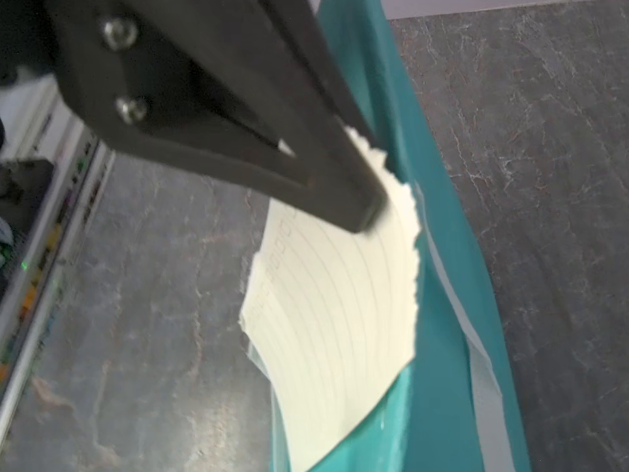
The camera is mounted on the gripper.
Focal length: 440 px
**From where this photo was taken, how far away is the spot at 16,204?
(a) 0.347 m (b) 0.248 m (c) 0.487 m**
(c) 0.487 m

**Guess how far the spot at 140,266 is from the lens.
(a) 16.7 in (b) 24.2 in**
(a) 16.7 in

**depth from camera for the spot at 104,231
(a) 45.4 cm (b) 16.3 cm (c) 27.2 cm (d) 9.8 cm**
(a) 45.4 cm

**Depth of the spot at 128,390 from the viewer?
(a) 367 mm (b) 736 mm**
(a) 367 mm

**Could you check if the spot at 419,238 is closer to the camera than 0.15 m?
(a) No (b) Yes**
(b) Yes

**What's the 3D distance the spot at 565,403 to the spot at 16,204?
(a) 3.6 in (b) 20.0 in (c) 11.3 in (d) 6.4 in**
(b) 20.0 in

